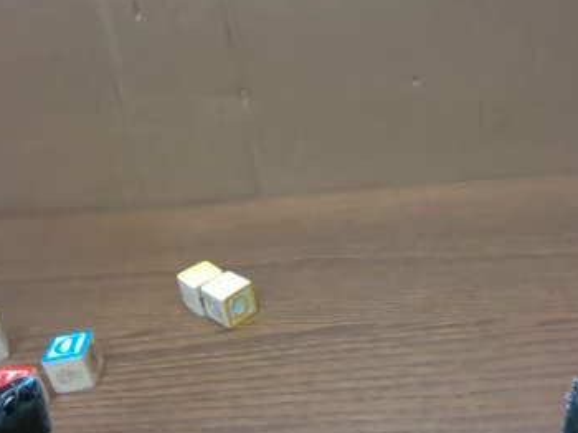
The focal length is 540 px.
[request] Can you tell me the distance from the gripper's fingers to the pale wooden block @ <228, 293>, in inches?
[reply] 13.2
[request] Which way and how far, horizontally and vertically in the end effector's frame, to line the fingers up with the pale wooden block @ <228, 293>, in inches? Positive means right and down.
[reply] [-2.4, 6.5]
